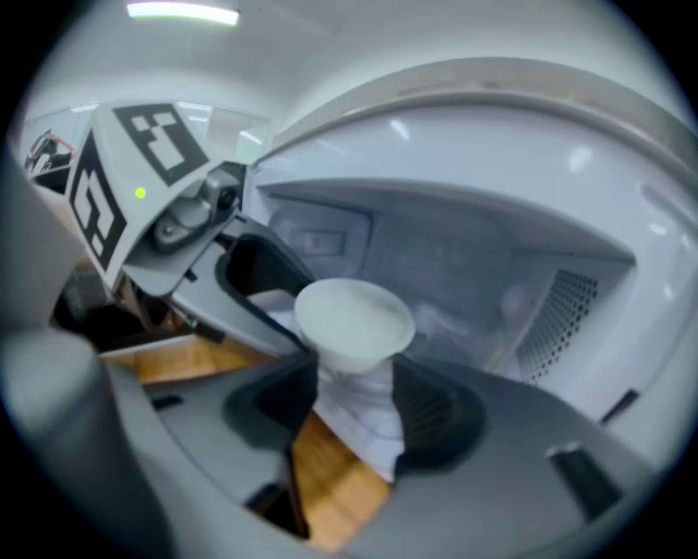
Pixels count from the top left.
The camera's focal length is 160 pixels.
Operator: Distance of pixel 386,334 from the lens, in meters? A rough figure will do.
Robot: Estimated at 0.11 meters.
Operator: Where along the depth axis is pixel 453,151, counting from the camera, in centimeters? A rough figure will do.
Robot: Pixel 453,151 sits about 4 centimeters away.
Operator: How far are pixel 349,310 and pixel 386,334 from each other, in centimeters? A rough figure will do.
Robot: Around 3 centimeters.
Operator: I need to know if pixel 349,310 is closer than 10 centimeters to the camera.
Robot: Nope.
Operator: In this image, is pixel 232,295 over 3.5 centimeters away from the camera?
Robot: Yep.
